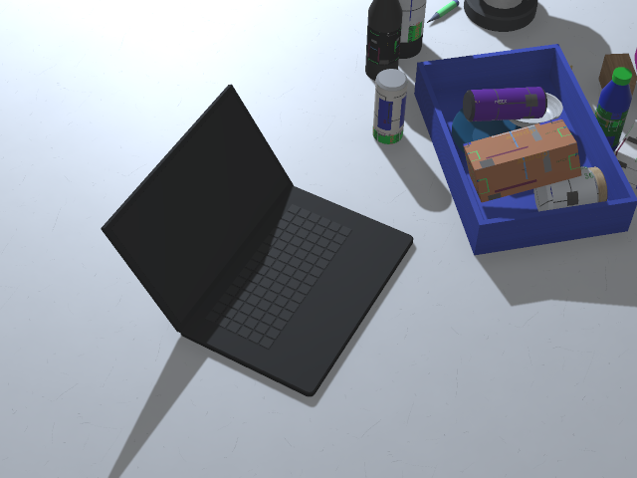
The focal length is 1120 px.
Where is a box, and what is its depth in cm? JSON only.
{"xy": [523, 159], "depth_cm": 174.0}
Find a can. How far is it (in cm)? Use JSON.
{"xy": [505, 104], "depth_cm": 186.5}
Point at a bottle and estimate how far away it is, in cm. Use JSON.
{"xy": [614, 106], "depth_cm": 184.5}
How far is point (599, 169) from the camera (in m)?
1.805
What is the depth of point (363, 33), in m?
2.128
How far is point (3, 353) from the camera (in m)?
1.664
